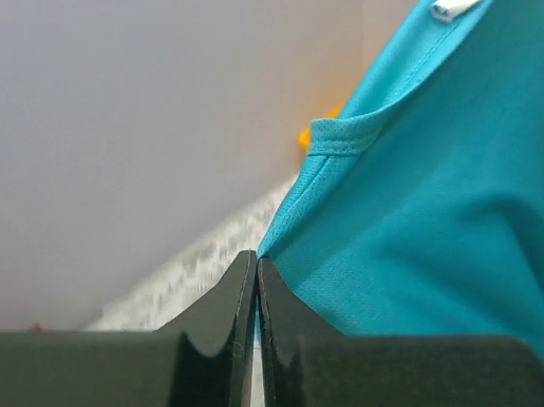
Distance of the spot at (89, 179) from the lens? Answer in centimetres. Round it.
67 cm.
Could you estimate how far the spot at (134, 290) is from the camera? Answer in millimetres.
785 mm.
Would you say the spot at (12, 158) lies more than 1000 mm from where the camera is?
No.
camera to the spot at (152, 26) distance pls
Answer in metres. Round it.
0.63 m.
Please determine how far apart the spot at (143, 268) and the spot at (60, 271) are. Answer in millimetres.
165 mm.
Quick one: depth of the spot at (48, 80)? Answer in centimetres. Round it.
56 cm.
